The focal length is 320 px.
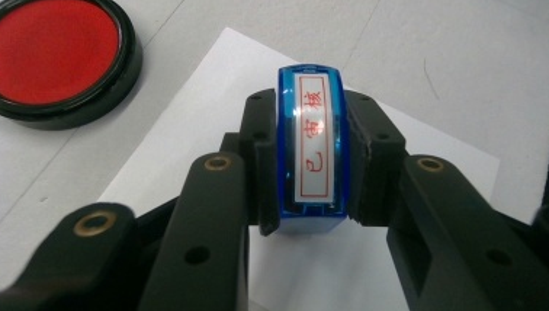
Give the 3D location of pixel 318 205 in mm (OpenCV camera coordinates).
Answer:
(14, 15, 96)

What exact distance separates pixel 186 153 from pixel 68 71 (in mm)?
61

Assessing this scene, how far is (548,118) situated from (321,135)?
14.0cm

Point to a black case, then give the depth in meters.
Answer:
[53,54], 0.139 meters

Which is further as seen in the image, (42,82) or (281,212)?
(42,82)

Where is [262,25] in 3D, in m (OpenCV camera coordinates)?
(-0.006, -0.067, 0.162)

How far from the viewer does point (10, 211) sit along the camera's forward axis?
0.423 ft

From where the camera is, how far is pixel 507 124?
15.0cm

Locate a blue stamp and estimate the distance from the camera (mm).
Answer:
(312, 151), 90 mm

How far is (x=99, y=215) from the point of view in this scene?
6.2 cm

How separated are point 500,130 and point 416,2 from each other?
83mm

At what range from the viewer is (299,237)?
0.426ft

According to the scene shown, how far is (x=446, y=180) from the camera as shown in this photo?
0.069m

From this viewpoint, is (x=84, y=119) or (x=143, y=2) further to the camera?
(x=143, y=2)

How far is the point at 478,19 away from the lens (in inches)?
6.68

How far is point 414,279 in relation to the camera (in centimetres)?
7.1

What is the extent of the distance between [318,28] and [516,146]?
113 millimetres

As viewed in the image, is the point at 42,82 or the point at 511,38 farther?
the point at 511,38

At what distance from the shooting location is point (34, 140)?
13.9 centimetres
